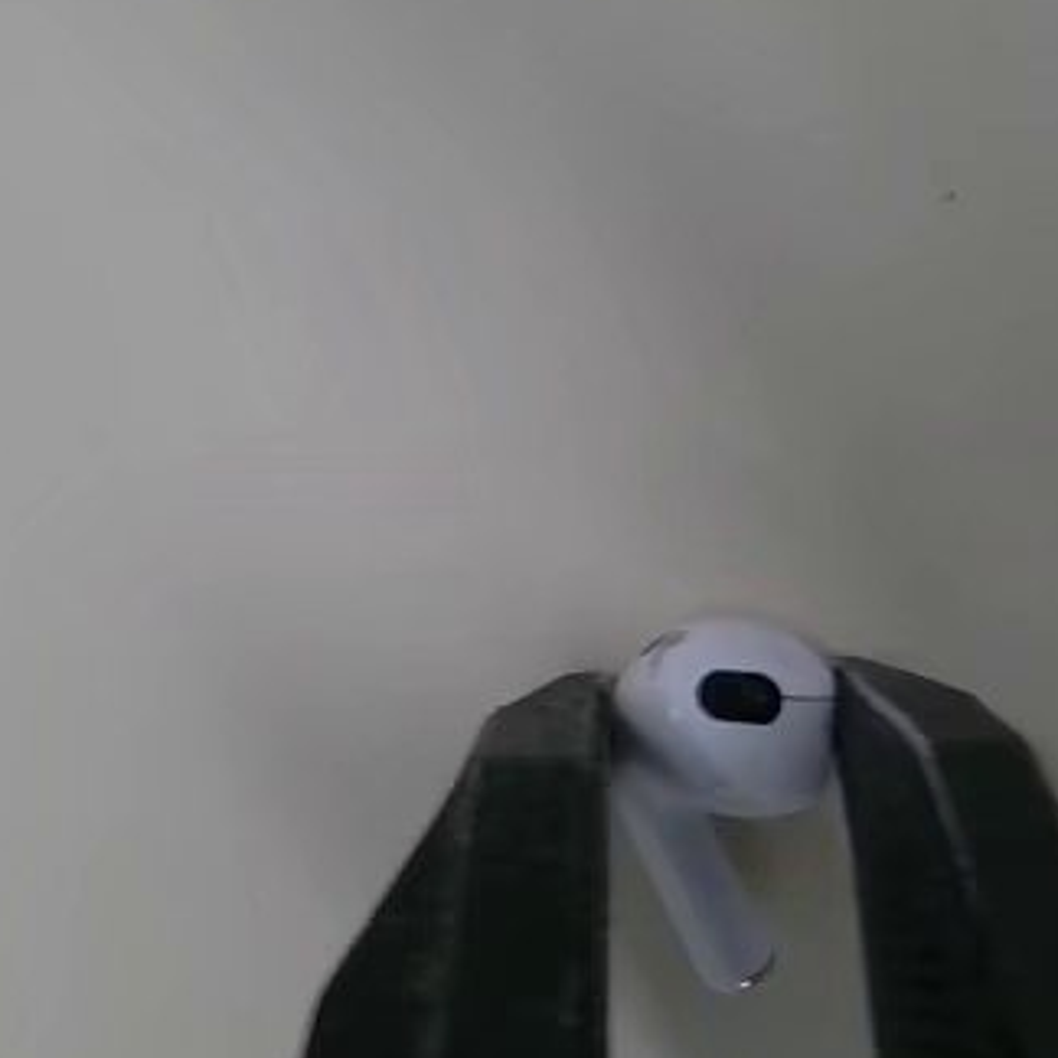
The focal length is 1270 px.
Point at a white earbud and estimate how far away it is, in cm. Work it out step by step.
Location: (716, 690)
Edges: (701, 973), (731, 618)
Size in the image = √((731 - 701)² + (973 - 618)²) = 356 px
Real size ≈ 2.8 cm
Depth = focal length · real size / size in the image = 1270 · 2.8 / 356 = 10.0 cm
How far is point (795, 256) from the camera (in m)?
0.099
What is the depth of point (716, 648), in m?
0.098
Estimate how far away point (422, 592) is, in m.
0.105
